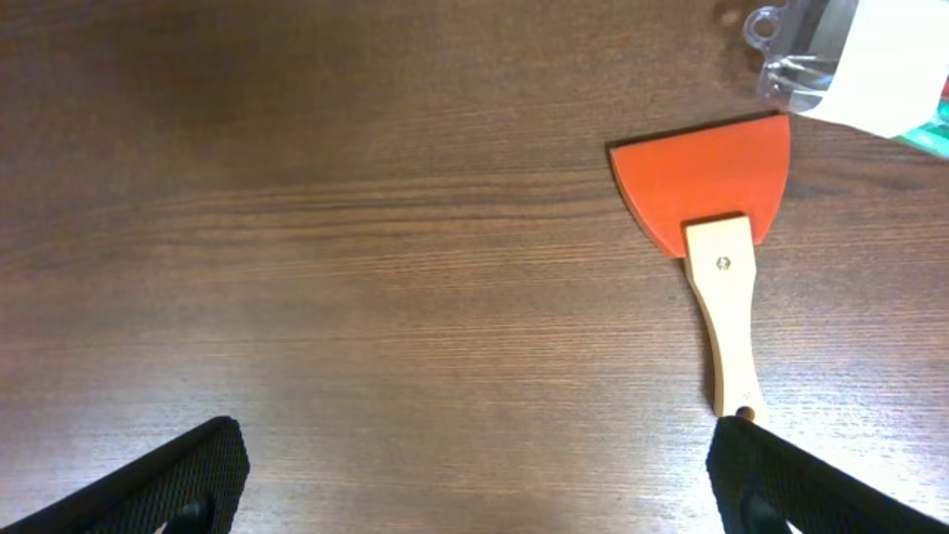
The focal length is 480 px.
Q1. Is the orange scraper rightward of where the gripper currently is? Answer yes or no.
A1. Yes

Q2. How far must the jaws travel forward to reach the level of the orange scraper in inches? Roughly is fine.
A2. About 8 inches

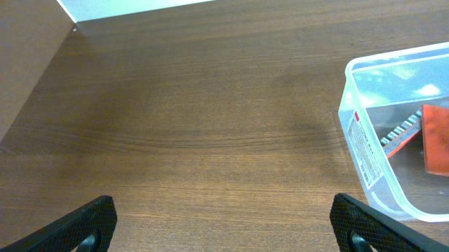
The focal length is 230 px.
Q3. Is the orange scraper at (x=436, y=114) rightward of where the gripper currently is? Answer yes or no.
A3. Yes

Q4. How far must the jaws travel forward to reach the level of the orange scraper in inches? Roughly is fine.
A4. About 8 inches

